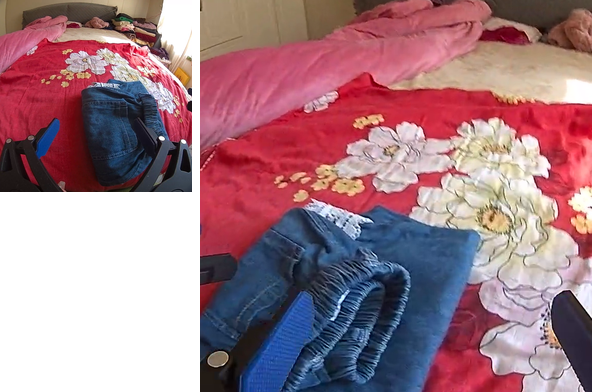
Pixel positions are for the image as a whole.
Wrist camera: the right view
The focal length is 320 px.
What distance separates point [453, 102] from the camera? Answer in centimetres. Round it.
57 centimetres
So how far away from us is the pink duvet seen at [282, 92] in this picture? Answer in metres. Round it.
0.66 metres
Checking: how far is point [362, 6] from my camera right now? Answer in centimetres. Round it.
213 centimetres
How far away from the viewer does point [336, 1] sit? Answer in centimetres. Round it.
242 centimetres
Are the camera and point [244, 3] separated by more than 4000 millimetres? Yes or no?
no
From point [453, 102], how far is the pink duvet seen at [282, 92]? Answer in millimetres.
387 millimetres
